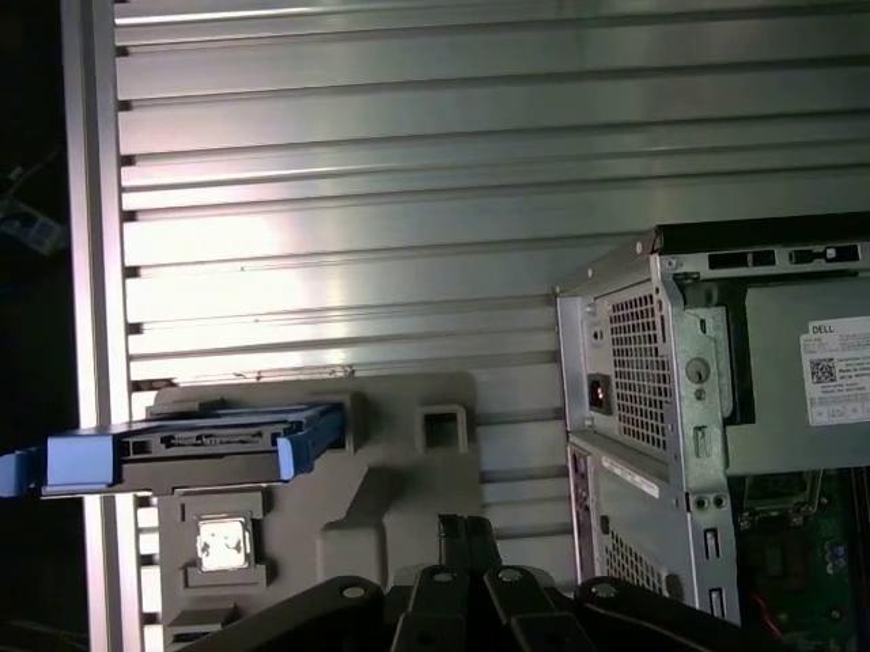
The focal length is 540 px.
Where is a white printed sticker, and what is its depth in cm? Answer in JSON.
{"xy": [836, 368], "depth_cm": 21.7}
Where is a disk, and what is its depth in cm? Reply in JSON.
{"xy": [189, 447], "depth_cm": 21.5}
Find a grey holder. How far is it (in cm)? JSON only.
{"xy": [396, 476], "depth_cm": 36.4}
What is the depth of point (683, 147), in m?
0.383
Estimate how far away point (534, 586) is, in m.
0.109
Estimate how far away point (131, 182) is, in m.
0.375
